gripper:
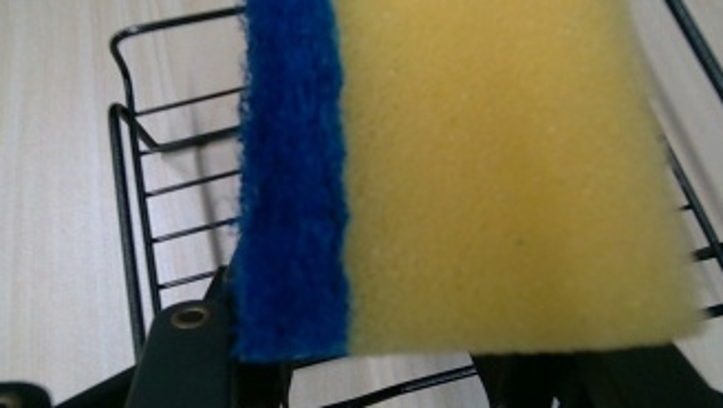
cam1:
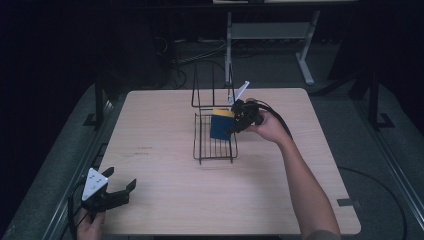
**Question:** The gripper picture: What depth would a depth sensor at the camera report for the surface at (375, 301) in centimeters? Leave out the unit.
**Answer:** 5.9

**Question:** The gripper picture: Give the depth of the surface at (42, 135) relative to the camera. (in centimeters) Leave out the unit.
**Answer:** 21.9

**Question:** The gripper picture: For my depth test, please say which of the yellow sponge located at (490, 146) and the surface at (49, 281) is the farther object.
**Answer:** surface at (49, 281)

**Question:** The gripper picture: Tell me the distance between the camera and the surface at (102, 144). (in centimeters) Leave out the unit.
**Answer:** 21.8

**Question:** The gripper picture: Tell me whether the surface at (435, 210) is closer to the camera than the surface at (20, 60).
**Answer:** yes

